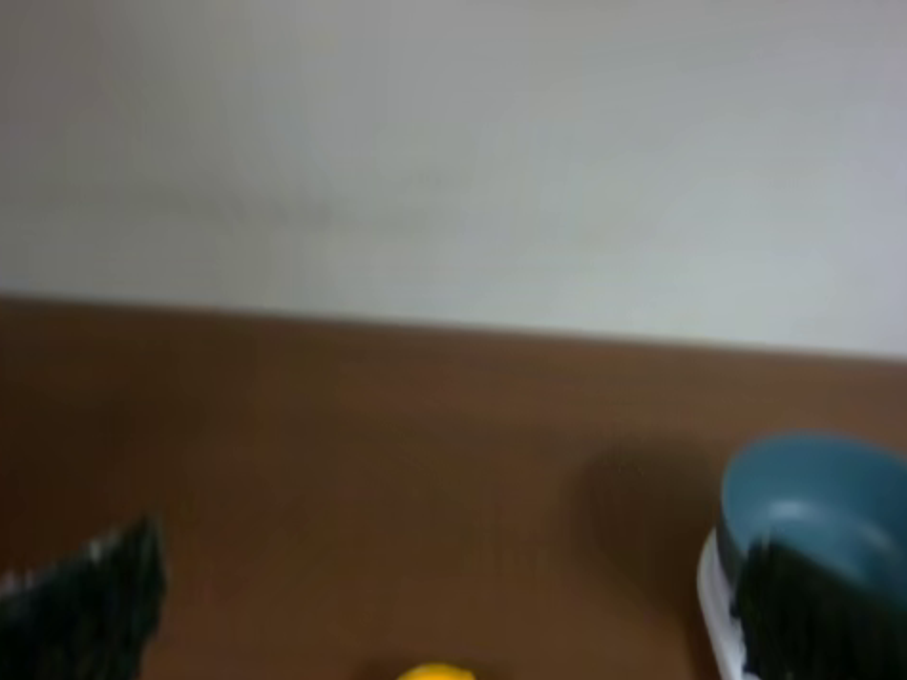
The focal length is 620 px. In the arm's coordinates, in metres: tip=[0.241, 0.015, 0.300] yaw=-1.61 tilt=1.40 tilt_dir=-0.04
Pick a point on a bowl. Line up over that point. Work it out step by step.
Bowl: at (823, 493)
Spot straight below the gripper: below the picture
Offset right in the picture ≈ 0.271 m
Offset up in the picture ≈ 0.242 m
Picture right, in the arm's axes = (cos(yaw), sin(yaw)) = (cos(-1.61), sin(-1.61)) = (-0.039, -0.999)
Picture up, in the arm's axes = (-sin(yaw), cos(yaw)) = (0.999, -0.039)
Move = offset right × picture right + offset up × picture up = 0.271 × (-0.039, -0.999) + 0.242 × (0.999, -0.039) = (0.231, -0.280) m
Target = tip + move = (0.241, 0.015) + (0.231, -0.280) = (0.472, -0.265) m
Distance to move = √(0.231² + (-0.280)²) = 0.363 m
Already lined up (within 0.02 m)? 0.363 ≥ 0.02, so no
